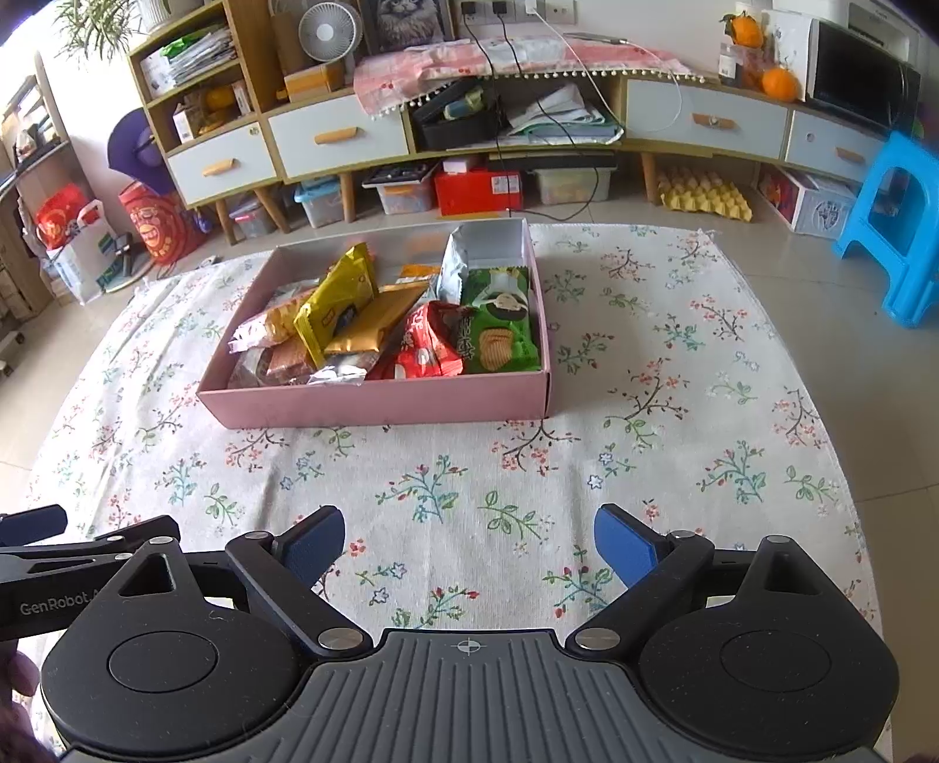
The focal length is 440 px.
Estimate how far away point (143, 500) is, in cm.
25.4
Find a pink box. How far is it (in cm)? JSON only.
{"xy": [484, 395], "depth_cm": 25.1}
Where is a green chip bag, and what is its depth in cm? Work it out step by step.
Pixel: (493, 343)
Edge pixels: (461, 323), (529, 318)
Span in the image = √((529 − 461)² + (323 − 318)²) = 68 px
Real span ≈ 4.3 cm
Distance = focal length × real span / span in the image = 440 × 4.3 / 68 = 27.8 cm
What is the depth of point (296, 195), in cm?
102.0
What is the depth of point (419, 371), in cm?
25.5
